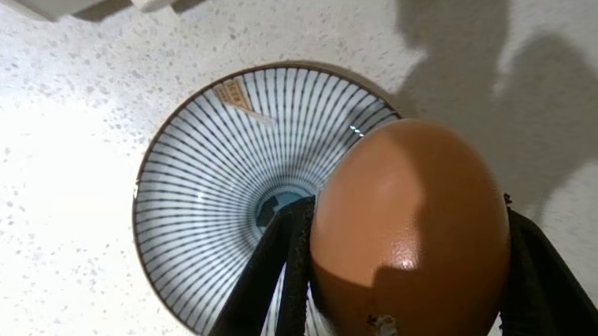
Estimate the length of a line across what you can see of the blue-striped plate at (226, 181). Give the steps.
Physical size: about 15.6 cm
Edge pixels: (145, 273), (326, 70)
Size in pixels = sqrt((326 - 145)^2 + (273 - 70)^2) = 272 px
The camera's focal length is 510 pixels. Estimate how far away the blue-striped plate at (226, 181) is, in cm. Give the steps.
Depth = focal length * physical size / size in pixels = 510 * 15.6 / 272 = 29.2 cm
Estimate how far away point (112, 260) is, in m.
0.301
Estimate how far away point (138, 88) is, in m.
0.279
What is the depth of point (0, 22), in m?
0.260
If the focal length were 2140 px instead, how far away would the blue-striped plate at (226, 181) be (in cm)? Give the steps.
Depth = focal length * physical size / size in pixels = 2140 * 15.6 / 272 = 122.7 cm
